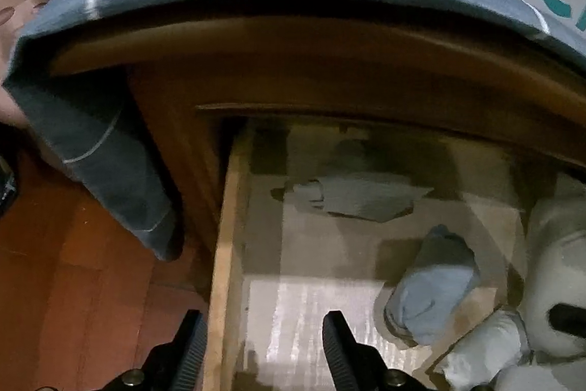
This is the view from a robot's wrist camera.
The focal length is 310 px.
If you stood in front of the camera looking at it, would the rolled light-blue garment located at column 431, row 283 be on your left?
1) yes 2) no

1

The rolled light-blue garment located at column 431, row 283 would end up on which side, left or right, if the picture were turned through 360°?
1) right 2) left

1

